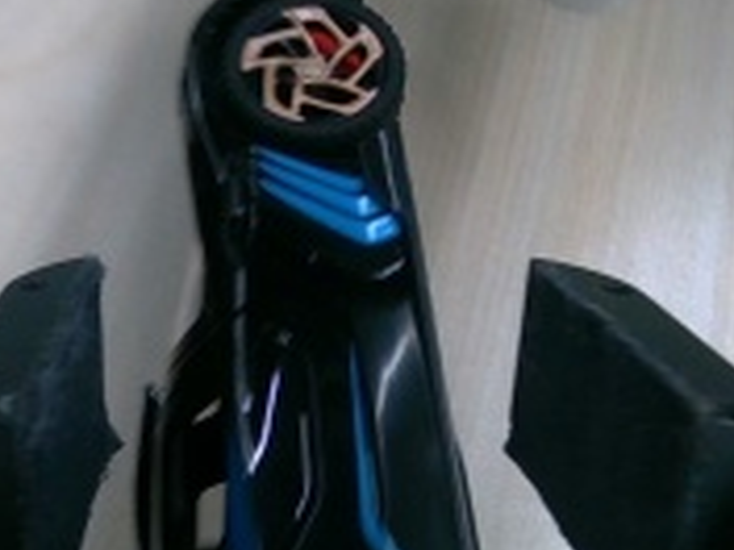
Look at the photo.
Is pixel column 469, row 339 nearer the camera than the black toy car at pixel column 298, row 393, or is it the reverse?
The black toy car at pixel column 298, row 393.
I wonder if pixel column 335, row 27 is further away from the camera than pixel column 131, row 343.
No.
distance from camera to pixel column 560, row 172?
0.180 metres.
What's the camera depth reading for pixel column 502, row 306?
0.168 metres.
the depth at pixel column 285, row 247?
0.086 metres.
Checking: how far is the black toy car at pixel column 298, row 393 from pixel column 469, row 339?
0.087 metres.
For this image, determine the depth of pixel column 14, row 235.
0.166 metres.
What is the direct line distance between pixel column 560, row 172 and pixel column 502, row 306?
0.031 metres.
